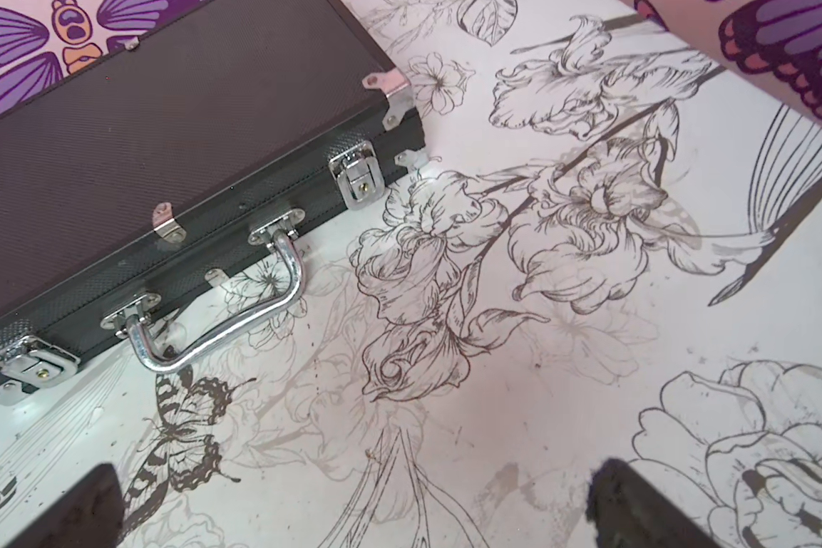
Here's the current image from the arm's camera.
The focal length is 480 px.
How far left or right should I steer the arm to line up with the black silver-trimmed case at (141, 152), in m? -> left: 0.133 m
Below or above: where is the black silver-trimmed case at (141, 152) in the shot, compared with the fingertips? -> above
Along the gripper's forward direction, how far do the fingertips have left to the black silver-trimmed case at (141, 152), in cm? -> 21.4 cm
